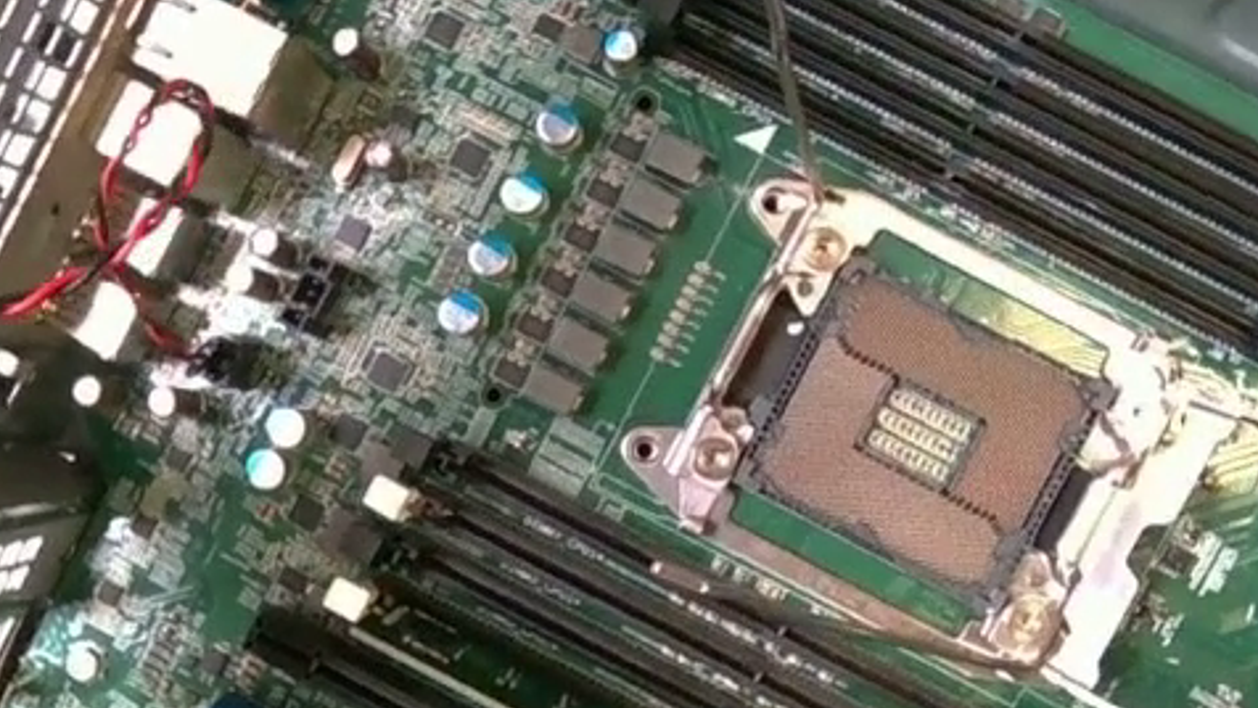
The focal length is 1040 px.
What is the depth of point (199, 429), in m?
0.215
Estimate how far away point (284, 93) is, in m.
0.193
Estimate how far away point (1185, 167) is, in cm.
20.3
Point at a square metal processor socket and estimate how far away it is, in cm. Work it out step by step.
Position in the image: (918, 434)
Opposite edges: (793, 367), (1053, 502)
Size in pixels = sqrt((1053 - 793)^2 + (502 - 367)^2) = 293 px
Actual size ≈ 5.8 cm
Depth = focal length * actual size / size in pixels = 1040 * 5.8 / 293 = 20.6 cm
